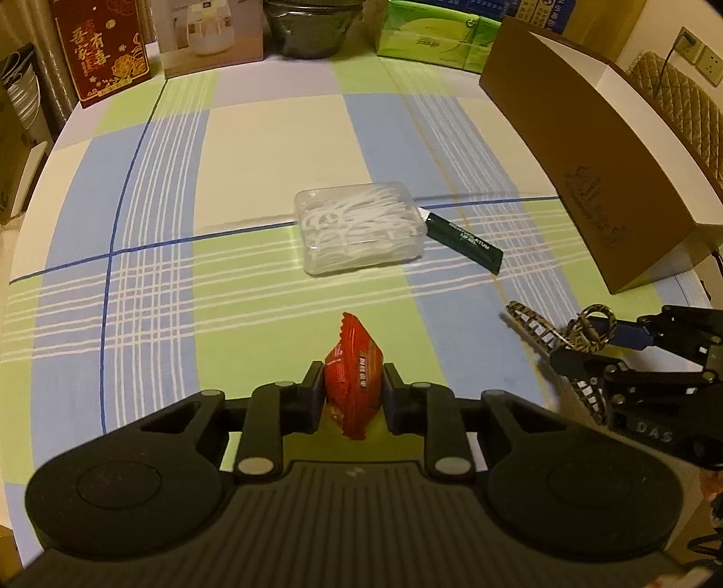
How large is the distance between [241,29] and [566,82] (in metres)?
0.372

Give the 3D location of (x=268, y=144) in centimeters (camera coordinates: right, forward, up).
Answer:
(-7.8, 27.8, 13.0)

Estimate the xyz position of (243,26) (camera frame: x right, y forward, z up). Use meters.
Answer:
(-0.135, 0.298, 0.316)

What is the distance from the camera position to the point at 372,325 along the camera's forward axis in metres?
0.213

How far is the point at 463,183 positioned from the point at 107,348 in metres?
0.315

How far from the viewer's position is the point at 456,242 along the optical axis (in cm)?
24.6

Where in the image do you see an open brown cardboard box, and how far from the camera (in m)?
(588, 181), 0.258 m

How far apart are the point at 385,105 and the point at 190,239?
0.247 meters

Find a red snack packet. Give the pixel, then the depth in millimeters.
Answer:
(355, 362), 129 millimeters

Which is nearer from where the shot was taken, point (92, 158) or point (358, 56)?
point (92, 158)

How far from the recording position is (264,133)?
284 millimetres

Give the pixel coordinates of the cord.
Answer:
[666,66]

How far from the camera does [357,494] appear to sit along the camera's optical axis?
53mm

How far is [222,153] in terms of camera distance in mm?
268

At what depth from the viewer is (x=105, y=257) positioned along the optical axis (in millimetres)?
208

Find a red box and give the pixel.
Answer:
[106,50]

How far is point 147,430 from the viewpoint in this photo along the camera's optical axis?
70 millimetres

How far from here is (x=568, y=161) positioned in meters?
0.278

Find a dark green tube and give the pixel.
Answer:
(466, 242)

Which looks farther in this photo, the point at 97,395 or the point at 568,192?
the point at 568,192

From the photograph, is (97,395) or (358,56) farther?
(358,56)

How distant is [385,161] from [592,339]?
22.1 centimetres
